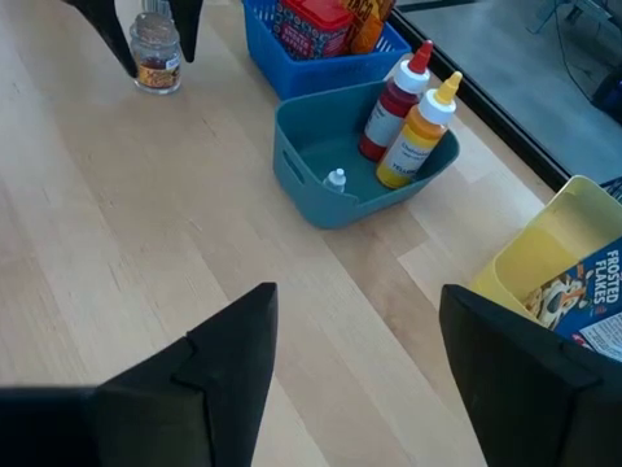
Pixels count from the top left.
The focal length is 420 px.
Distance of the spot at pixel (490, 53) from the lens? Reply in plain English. The distance between the lens and the spot at pixel (490, 53) is 245.6 centimeters.
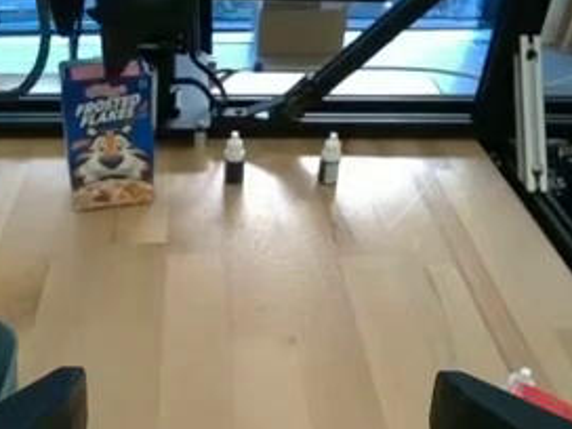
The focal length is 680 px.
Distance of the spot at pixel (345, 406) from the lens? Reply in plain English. The distance between the lens and the spot at pixel (345, 406) is 43.5 centimeters.
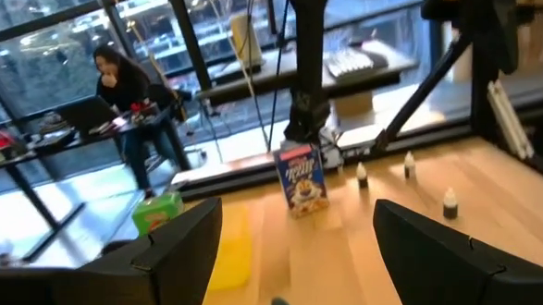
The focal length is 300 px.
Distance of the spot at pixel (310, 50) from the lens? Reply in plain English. The distance between the lens and the spot at pixel (310, 50) is 52.7 centimeters.
